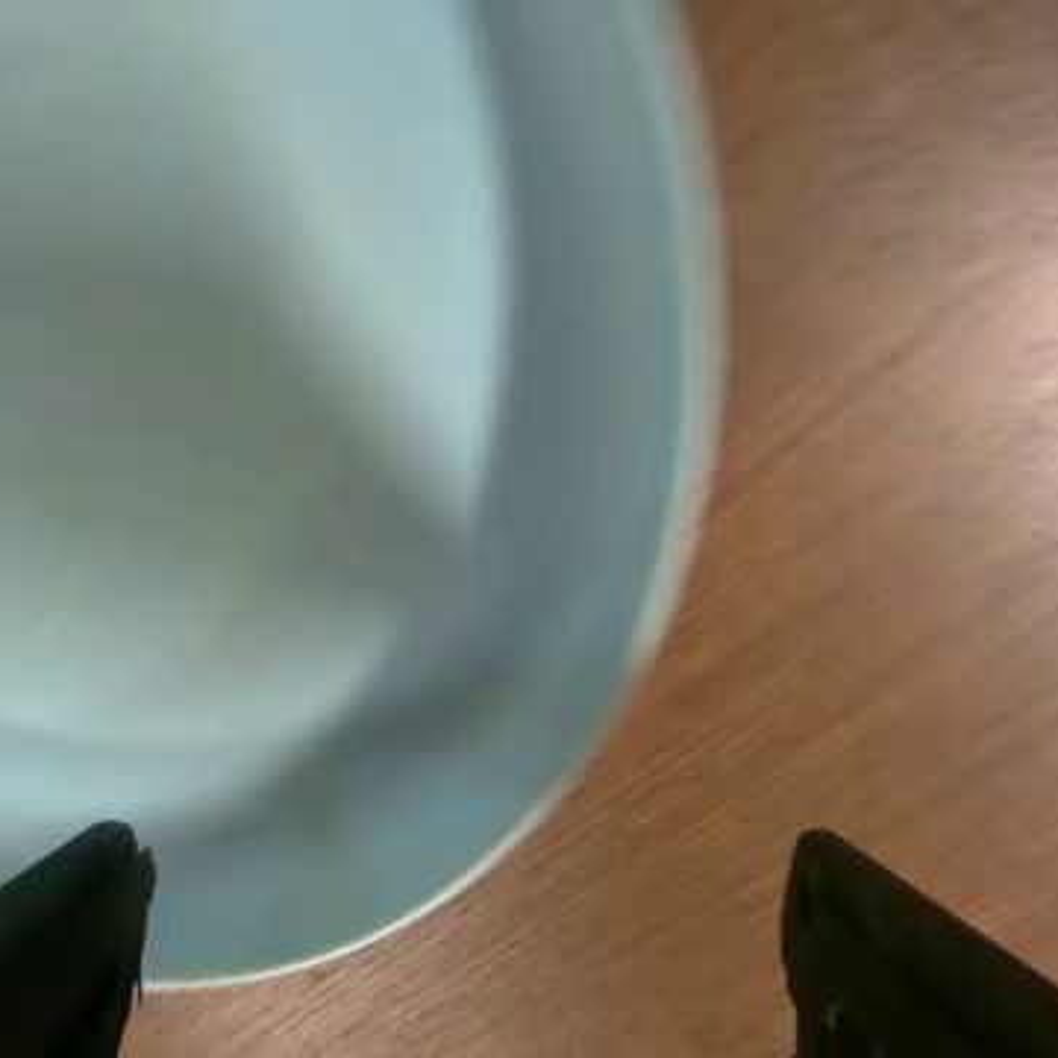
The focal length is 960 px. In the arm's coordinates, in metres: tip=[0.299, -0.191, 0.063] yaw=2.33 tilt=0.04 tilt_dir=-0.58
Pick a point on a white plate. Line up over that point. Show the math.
White plate: pixel (124, 336)
Spot straight below the gripper: (476, 569)
Gap right in the picture ~ -0.054 m
Gap up in the picture ~ 0.036 m
Picture right, in the arm's axes = (cos(yaw), sin(yaw)) = (cos(2.33), sin(2.33)) = (-0.688, 0.725)
Picture up, in the arm's axes = (-sin(yaw), cos(yaw)) = (-0.725, -0.688)
Move = gap right * picture right + gap up * picture up = -0.054 * (-0.688, 0.725) + 0.036 * (-0.725, -0.688) = (0.011, -0.064) m
Target = tip + move = (0.299, -0.191) + (0.011, -0.064) = (0.310, -0.255) m
Distance to move = sqrt(0.011**2 + (-0.064)**2) = 0.065 m
Already lined up (within 0.02 m)? 0.065 >= 0.02, so no
